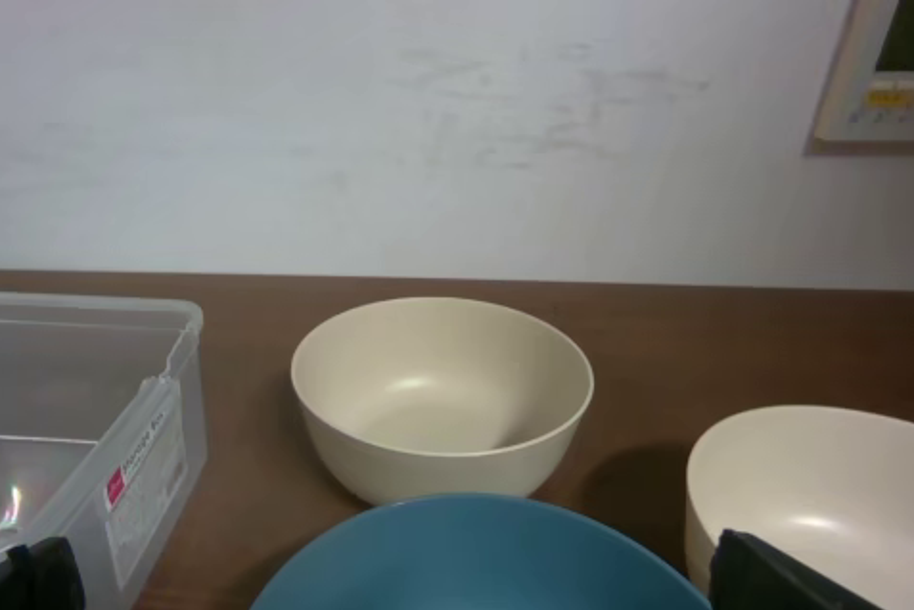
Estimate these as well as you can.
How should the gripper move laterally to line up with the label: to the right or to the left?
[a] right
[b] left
b
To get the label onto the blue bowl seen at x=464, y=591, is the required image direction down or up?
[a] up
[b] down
b
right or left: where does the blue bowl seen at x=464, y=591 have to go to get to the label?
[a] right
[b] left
b
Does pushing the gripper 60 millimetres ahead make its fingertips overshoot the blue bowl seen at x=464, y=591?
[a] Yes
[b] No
b
